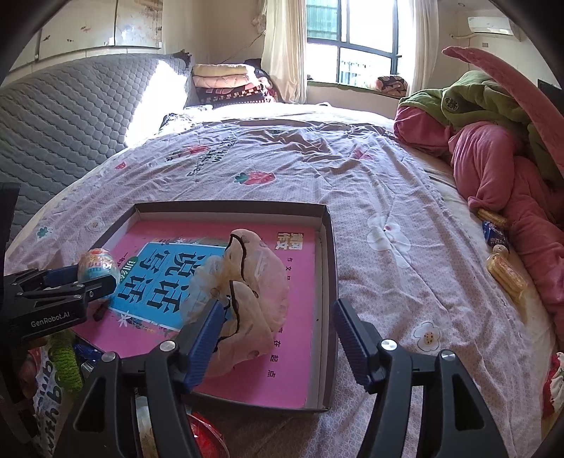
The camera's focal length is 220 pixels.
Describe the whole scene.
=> A bed with a patterned, greyish-purple sheet fills most of the view, with a pink tray, small wrapped items and bunched pink and green bedding on it. Dark gripper fingers reach in from the bottom, and another dark device is at the left edge. Behind the bed are a grey quilted panel, folded fabric, and a bright window with pale curtains.
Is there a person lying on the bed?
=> No, nobody is lying on the bed.
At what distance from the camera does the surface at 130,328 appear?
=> 16.0 centimeters
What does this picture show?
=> It shows a gripper's dark fingers over a bed, where a pink tray with a dark rim holds a sheer, pale piece of gathered fabric.
